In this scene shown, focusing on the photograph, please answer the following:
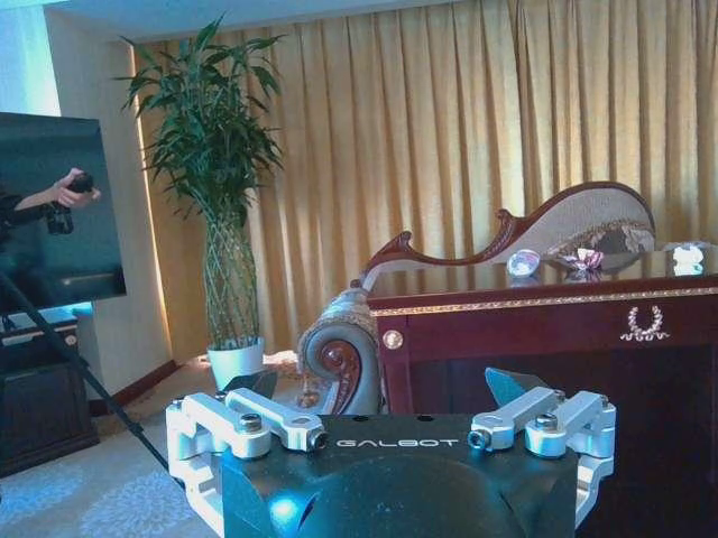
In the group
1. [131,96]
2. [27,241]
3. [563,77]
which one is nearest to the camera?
[27,241]

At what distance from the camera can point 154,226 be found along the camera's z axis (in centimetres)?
320.4

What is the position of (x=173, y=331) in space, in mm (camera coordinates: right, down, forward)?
(-1408, 425, 3297)

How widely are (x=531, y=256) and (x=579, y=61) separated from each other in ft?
8.230

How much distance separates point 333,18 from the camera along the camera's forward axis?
2.955 meters

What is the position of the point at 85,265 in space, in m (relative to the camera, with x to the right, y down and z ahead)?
(-1.427, -0.049, 2.272)

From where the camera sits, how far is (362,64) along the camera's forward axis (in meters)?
2.977

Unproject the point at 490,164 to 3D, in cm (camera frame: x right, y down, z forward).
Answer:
(87.3, -74.5, 297.4)

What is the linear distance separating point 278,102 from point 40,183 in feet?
5.094

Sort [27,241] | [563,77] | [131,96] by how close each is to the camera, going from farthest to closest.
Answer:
1. [563,77]
2. [131,96]
3. [27,241]

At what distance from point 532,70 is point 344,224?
1.615 meters

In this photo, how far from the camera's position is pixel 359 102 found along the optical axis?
3.007 metres

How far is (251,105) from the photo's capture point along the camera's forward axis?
3.073 metres

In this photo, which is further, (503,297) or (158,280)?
(158,280)

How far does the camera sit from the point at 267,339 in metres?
3.261

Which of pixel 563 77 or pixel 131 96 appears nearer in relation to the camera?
pixel 131 96

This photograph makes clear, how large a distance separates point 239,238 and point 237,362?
0.707 meters

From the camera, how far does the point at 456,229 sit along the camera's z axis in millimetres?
3047

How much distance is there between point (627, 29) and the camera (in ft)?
9.305

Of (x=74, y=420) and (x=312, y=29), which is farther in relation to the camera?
(x=312, y=29)

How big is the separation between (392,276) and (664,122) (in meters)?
2.662

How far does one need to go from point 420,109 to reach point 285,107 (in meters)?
0.927

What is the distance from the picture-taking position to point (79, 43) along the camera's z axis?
2.571m
